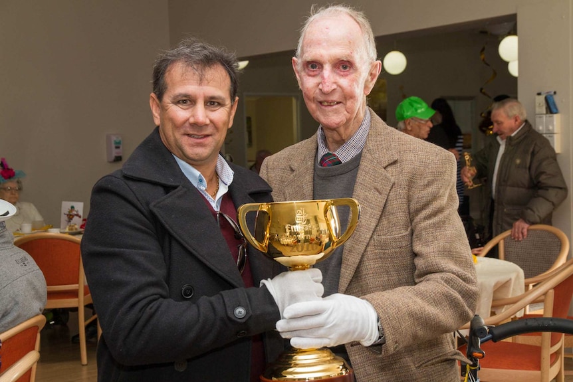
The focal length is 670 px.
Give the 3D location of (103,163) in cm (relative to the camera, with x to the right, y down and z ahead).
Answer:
(-219, -33, 797)

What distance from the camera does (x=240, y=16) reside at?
24.7 ft

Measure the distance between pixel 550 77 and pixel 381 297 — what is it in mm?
3967

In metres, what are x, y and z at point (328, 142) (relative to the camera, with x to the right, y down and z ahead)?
(0.11, -0.13, 1.78)

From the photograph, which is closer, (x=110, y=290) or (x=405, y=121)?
(x=110, y=290)

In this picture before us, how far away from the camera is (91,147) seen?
7844 millimetres

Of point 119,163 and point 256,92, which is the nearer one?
point 119,163

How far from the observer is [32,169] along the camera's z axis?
7312mm

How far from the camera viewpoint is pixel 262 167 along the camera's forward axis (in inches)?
77.4

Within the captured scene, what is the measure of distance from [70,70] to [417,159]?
6.81 metres

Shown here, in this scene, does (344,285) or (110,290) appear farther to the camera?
(344,285)

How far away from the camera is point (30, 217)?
652cm

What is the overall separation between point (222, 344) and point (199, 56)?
610 mm

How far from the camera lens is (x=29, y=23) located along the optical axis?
23.9ft

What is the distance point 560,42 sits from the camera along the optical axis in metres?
4.71

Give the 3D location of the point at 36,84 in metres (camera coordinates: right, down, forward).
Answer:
(-2.76, -1.17, 7.35)

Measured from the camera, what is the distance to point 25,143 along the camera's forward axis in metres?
7.27

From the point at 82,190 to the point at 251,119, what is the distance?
4035mm

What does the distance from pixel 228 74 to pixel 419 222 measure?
545 millimetres

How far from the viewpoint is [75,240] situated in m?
4.38

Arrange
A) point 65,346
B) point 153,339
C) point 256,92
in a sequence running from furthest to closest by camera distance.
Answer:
point 256,92 > point 65,346 > point 153,339

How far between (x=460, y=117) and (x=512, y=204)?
7.38m

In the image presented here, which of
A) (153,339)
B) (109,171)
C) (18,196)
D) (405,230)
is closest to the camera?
(153,339)
